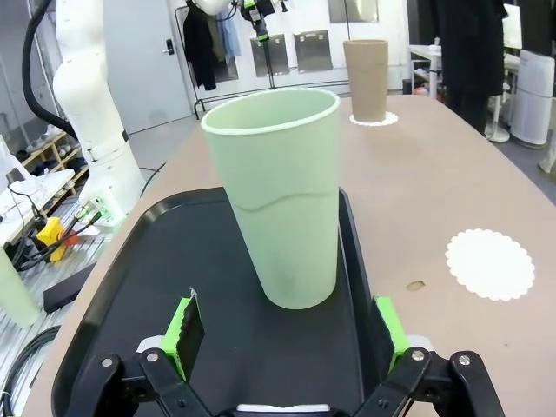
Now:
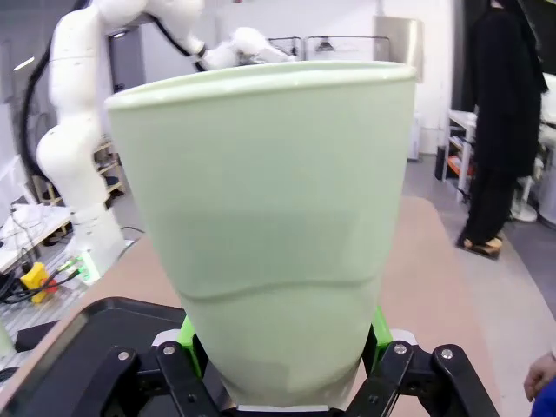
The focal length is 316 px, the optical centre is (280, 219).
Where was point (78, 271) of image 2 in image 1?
[100, 213]
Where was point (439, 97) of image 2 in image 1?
[396, 34]
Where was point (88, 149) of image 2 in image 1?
[104, 77]
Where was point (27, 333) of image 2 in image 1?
[55, 290]
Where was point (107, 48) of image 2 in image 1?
hidden
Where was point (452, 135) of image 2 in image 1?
[416, 67]
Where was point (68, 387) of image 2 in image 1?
[156, 284]
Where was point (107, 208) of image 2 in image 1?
[125, 140]
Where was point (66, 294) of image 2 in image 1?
[88, 243]
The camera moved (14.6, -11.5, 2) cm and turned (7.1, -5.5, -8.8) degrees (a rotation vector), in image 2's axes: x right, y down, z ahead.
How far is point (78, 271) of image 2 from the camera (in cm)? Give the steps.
In image 1: (100, 213)
Lens distortion: too large to triangulate
Estimated depth ≈ 65.3 cm
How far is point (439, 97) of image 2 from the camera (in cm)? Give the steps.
In image 1: (396, 34)
Lens distortion: too large to triangulate
Estimated depth ≈ 333.9 cm
